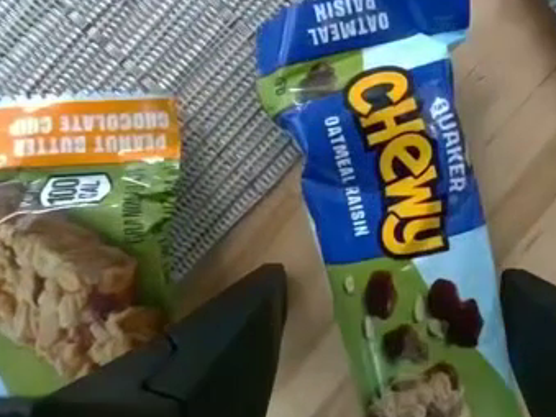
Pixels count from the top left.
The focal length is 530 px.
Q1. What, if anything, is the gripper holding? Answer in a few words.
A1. Nothing clearly in its grip

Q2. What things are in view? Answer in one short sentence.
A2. There are two wrapped granola bars, a woven mat, a wooden surface and the gripper's fingers.

Q3. Measure how far the orange-topped bar @ [61, 233] and the blue-topped Chewy bar @ [381, 199] are from each other. Use inches.
A3. 1.9 in

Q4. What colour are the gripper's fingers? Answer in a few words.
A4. Black

